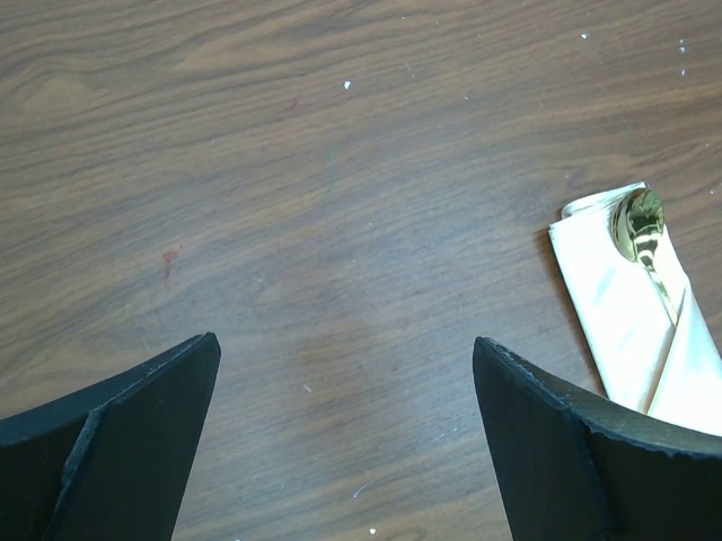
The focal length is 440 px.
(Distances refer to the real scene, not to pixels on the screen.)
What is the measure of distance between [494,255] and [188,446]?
0.246m

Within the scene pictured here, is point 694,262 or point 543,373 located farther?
point 694,262

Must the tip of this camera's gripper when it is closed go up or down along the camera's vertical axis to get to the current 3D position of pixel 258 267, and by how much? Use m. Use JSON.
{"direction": "up", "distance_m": 0.029}

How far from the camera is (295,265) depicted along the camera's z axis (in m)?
0.301

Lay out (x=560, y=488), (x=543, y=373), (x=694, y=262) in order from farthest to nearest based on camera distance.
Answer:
(x=694, y=262) > (x=543, y=373) > (x=560, y=488)

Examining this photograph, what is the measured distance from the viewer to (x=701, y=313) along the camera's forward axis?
316mm

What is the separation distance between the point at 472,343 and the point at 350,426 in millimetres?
101

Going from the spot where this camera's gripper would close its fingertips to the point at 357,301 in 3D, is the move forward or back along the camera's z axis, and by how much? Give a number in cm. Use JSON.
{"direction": "forward", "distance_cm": 15.4}

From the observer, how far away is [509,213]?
0.319 meters

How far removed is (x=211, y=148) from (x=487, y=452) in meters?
0.284

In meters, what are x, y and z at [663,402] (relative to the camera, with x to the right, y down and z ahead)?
(0.205, 0.090, 0.302)

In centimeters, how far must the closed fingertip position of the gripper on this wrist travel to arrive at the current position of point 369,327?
15.4

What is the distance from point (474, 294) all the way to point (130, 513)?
0.834 feet

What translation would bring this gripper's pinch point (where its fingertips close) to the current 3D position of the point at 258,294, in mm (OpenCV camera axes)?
(-66, -10, 149)

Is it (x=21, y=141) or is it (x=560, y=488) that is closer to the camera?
(x=560, y=488)

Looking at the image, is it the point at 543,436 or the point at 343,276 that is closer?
the point at 543,436

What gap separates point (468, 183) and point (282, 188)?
13.3cm

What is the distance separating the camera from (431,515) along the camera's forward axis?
11.53 inches

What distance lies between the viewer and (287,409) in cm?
29.1

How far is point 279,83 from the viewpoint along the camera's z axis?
12.31 inches

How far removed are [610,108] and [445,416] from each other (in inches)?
10.40

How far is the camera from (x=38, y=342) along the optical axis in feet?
0.922

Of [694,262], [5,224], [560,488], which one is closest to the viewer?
[560,488]

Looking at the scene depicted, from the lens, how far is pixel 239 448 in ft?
0.937

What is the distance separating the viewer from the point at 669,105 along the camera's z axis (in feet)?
1.115

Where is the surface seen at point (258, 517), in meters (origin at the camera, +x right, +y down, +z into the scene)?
(-0.071, 0.158, 0.282)

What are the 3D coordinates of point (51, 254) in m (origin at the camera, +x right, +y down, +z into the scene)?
(-0.209, -0.013, 0.287)
